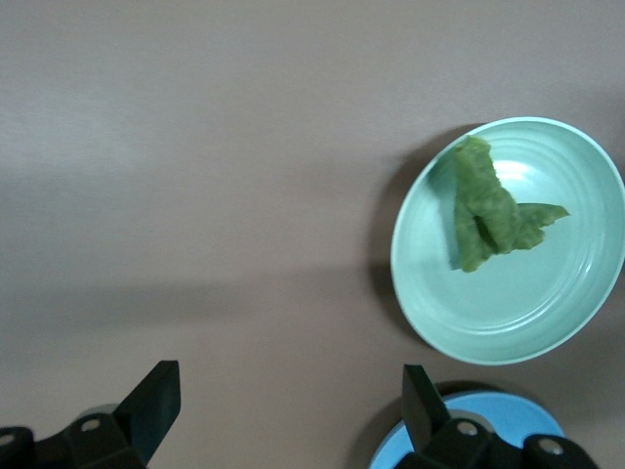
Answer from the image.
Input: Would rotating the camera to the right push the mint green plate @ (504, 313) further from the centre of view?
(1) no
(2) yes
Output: (1)
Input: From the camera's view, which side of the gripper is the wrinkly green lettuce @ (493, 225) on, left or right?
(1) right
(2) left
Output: (1)
